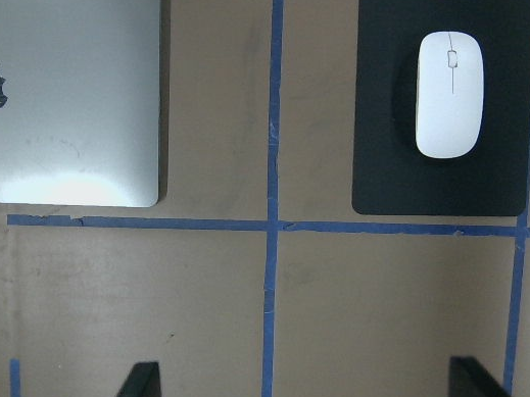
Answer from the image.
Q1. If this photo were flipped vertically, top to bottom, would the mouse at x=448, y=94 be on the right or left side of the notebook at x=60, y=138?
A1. Right

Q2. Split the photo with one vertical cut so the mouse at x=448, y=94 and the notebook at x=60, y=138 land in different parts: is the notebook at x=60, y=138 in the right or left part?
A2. Left

